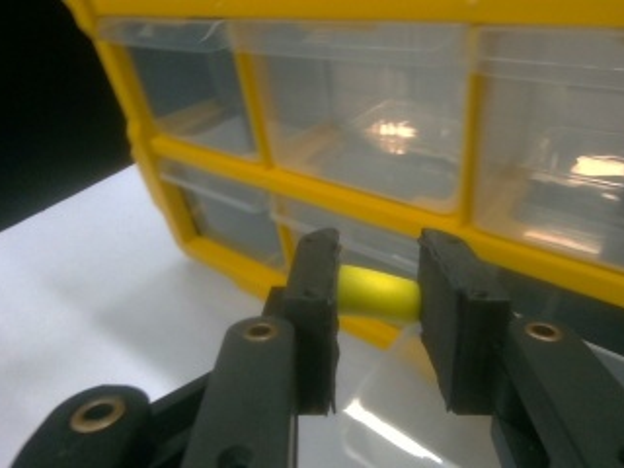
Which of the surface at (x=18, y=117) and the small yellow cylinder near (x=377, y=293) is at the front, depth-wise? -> the small yellow cylinder near (x=377, y=293)
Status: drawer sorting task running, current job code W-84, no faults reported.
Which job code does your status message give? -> The current job code is W-84.
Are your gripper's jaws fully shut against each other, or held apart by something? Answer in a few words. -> Held apart, gripping an object
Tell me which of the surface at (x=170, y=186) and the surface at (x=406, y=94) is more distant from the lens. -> the surface at (x=170, y=186)
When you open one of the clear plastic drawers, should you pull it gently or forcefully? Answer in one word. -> Gently
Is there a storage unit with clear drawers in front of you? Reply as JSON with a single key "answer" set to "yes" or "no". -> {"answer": "yes"}
